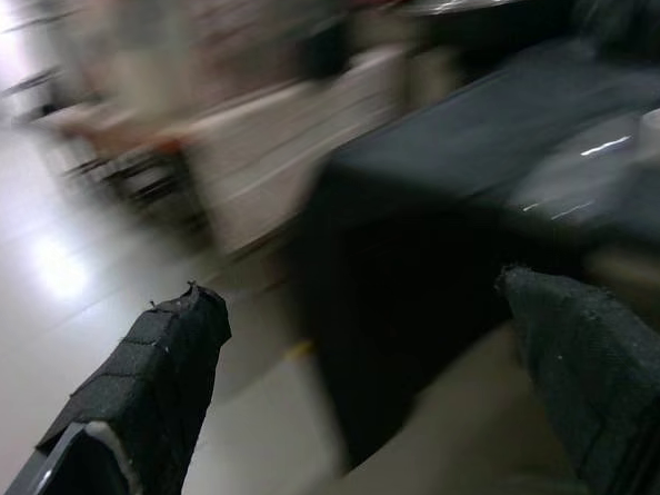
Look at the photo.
- pixel (616, 367) z distance from camera: 6.7 cm
- pixel (109, 467) camera depth: 6.3 cm
- d(pixel (616, 367), pixel (286, 65)): 89.2 cm
- pixel (129, 447) z-depth: 6.4 cm
